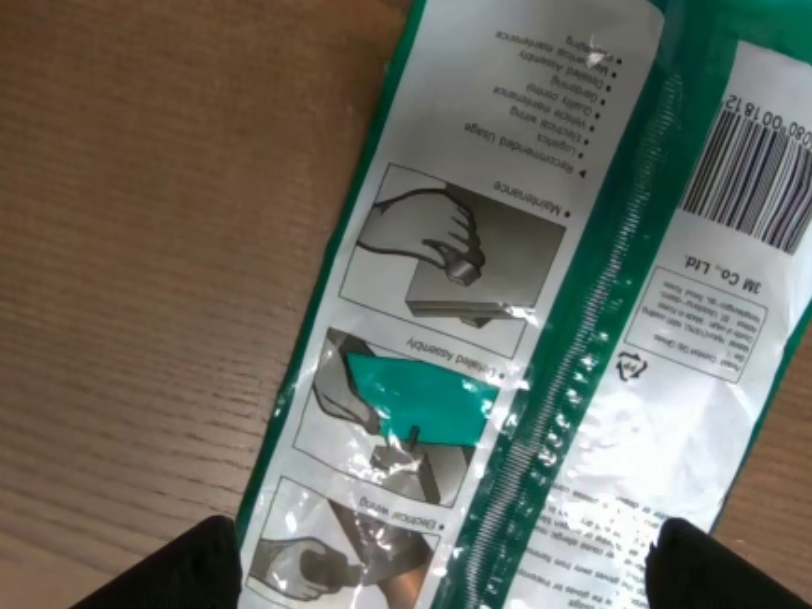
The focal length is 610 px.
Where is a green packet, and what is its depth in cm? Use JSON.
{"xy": [631, 150], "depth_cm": 15.5}
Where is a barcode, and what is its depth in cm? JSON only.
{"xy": [756, 189], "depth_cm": 15.6}
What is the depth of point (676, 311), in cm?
16.2
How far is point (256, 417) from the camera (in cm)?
18.4
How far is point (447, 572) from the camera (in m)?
0.179
